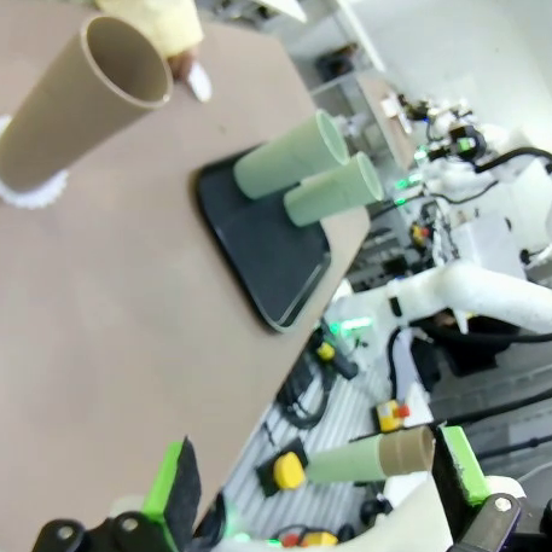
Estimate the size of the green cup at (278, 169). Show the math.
Actual span ≈ 17.5 cm
Edges: (243, 191), (339, 132)
Span in the image = √((339 - 243)² + (191 - 132)²) = 113 px
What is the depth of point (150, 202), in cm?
48.7
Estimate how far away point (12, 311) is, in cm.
30.6
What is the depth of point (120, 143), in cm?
46.8
